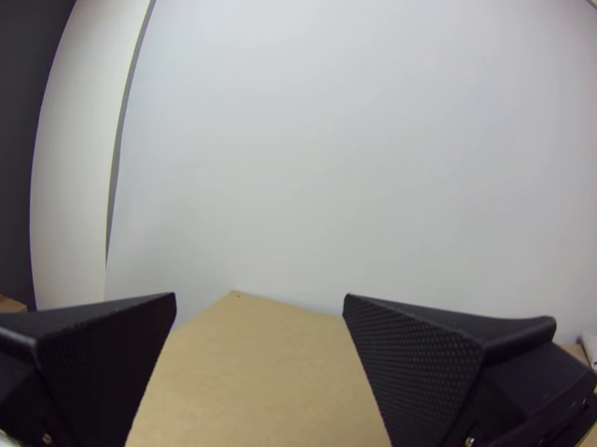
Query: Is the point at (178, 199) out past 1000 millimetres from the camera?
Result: no
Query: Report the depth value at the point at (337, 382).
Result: 341 millimetres or so.
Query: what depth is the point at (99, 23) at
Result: 679 millimetres or so.
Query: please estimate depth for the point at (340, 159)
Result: The camera is 563 millimetres from the point at (340, 159).
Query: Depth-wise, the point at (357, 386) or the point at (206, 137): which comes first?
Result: The point at (357, 386) is in front.
